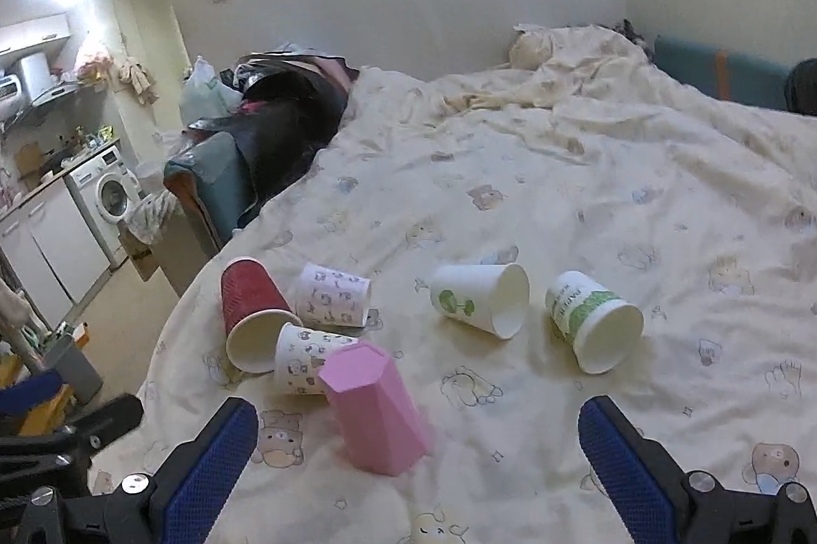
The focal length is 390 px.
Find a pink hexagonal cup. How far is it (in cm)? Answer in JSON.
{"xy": [385, 433], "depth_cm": 26.5}
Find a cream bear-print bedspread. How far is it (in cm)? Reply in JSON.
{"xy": [745, 226], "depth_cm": 39.4}
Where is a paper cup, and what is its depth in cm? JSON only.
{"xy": [600, 324], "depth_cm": 29.1}
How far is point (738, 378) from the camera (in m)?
0.255
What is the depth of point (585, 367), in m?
0.313
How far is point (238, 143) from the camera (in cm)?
71.9
